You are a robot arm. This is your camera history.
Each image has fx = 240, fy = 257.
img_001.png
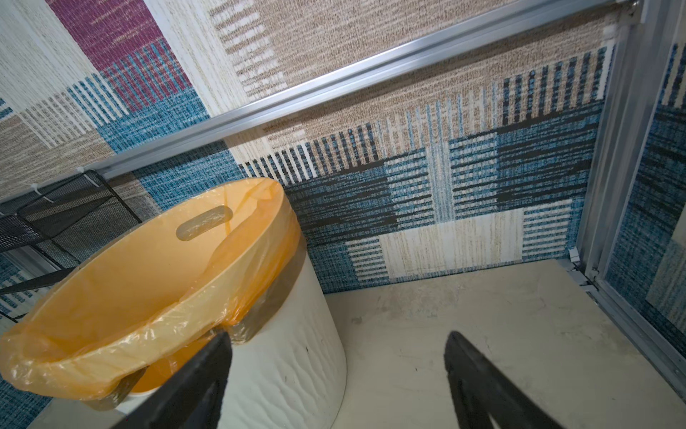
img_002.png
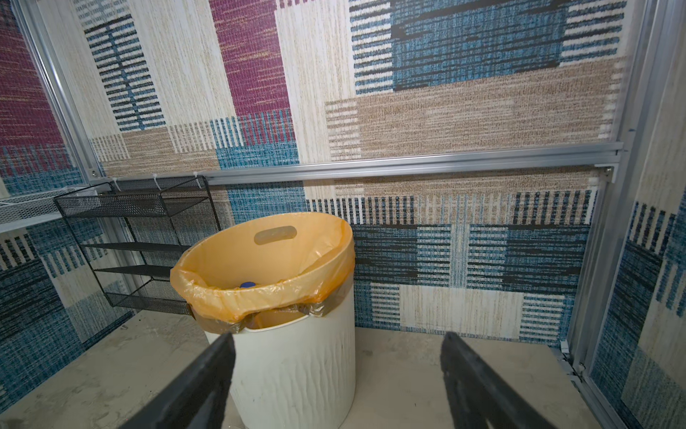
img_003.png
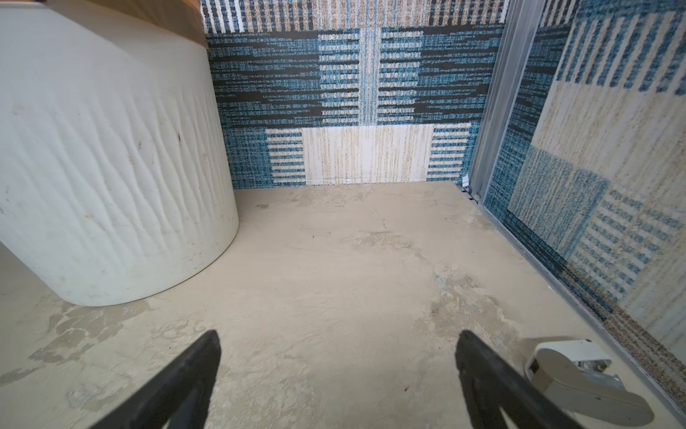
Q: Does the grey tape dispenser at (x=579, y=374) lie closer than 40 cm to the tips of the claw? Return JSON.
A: {"estimate": true}
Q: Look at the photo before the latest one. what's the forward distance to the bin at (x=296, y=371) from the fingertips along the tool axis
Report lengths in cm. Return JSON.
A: {"estimate_cm": 13.6}
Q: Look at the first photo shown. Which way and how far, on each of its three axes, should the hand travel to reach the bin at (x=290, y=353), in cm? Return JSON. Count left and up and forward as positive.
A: {"left_cm": 5.0, "up_cm": -15.2, "forward_cm": 10.3}
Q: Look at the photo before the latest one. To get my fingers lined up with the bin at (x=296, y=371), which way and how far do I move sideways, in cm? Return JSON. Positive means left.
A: {"left_cm": 5.4}
